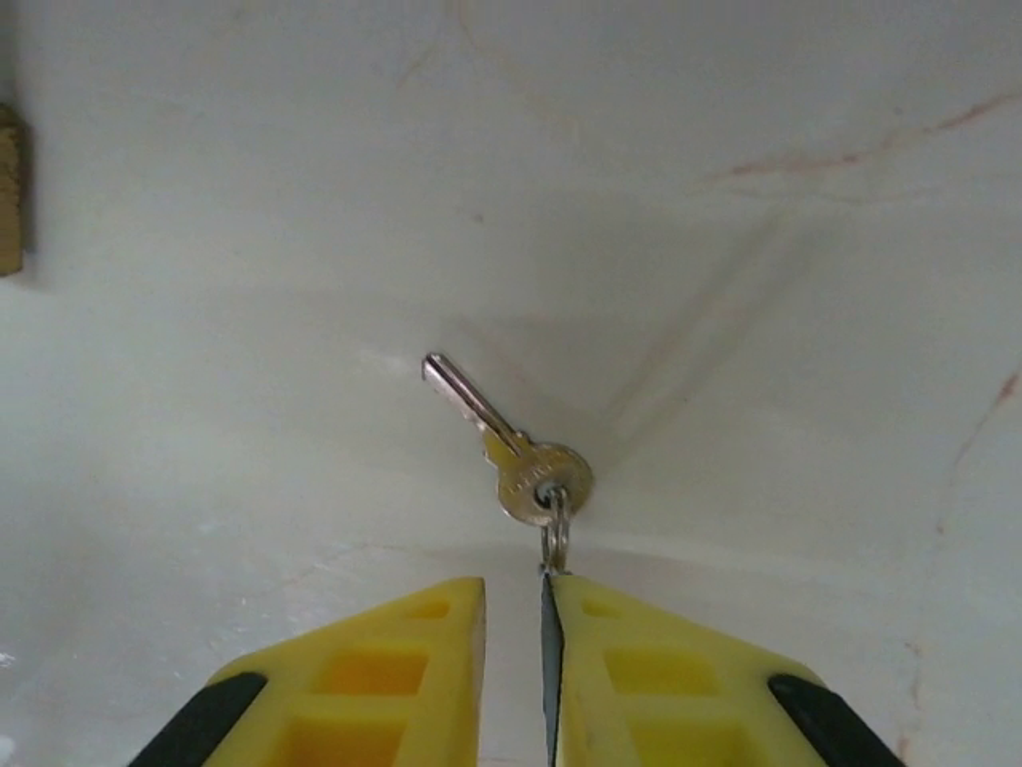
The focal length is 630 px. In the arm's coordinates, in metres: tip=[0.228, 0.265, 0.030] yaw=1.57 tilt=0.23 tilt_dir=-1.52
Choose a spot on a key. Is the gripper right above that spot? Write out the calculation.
Key: pixel (530, 470)
Where the gripper would land: (537, 538)
Error right in the image: about -0.001 m
Error up in the image: about 0.015 m
Image right, in the arm's axes = (cos(yaw), sin(yaw)) = (cos(1.57), sin(1.57)) = (0.001, 1.000)
Image up, in the arm's axes = (-sin(yaw), cos(yaw)) = (-1.000, 0.001)
Move = error right * image right + error up * image up = -0.001 * (0.001, 1.000) + 0.015 * (-1.000, 0.001) = (-0.015, -0.001) m
Goal = tip + move = (0.228, 0.265) + (-0.015, -0.001) = (0.213, 0.264) m
Distance to move = sqrt((-0.015)^2 + (-0.001)^2) = 0.015 m
Lined up (within 0.02 m)? 0.015 < 0.02, so yes
